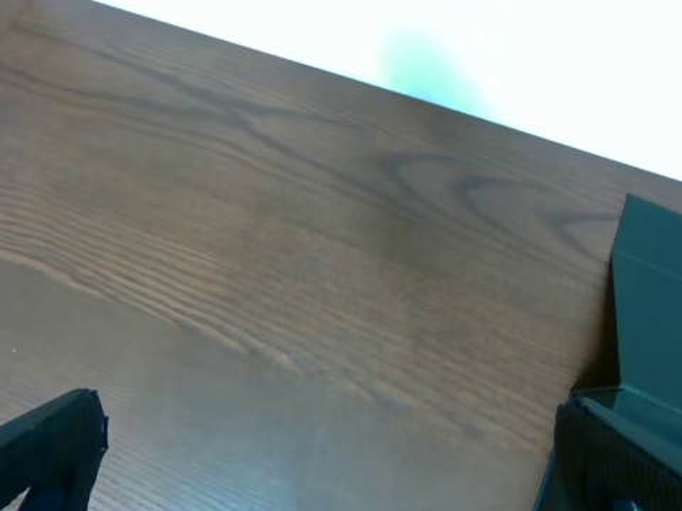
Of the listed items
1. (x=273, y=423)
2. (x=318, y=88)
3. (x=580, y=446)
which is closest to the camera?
(x=580, y=446)

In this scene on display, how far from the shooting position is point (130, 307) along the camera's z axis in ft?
1.55

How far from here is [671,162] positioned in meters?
0.52

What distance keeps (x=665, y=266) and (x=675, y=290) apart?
0.03 metres

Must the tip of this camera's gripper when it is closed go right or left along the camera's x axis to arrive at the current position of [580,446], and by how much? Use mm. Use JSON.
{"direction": "right", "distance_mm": 48}

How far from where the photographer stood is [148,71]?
0.57 m

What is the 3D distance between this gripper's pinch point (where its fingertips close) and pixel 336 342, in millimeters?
377

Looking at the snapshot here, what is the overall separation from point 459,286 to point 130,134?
1.378ft

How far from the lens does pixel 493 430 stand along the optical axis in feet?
1.46

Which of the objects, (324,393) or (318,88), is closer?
(324,393)

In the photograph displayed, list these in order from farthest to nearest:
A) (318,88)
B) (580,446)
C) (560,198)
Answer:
1. (318,88)
2. (560,198)
3. (580,446)

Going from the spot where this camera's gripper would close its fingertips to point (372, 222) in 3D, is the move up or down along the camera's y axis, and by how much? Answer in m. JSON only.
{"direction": "up", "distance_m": 0.071}

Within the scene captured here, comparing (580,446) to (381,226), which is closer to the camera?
(580,446)

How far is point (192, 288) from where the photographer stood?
48.2cm

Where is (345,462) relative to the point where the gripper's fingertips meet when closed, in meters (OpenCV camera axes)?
(0.007, 0.160, 0.336)

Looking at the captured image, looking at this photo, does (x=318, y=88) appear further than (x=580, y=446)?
Yes

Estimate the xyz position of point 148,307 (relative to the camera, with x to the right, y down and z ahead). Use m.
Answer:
(-0.200, 0.054, 0.474)

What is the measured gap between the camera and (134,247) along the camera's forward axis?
1.624ft

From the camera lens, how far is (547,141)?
1.823 ft

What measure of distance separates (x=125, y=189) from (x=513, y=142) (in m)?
0.46

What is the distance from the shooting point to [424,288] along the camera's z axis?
1.608ft

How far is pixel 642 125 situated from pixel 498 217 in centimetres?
17.4

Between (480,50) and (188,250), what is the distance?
37.1 centimetres

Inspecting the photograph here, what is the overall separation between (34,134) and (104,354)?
0.944 feet

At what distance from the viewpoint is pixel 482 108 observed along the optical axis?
0.55m

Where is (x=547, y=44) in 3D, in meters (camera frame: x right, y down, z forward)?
(0.196, -0.200, 0.437)

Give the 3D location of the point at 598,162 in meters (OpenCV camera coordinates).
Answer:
(0.305, -0.110, 0.548)
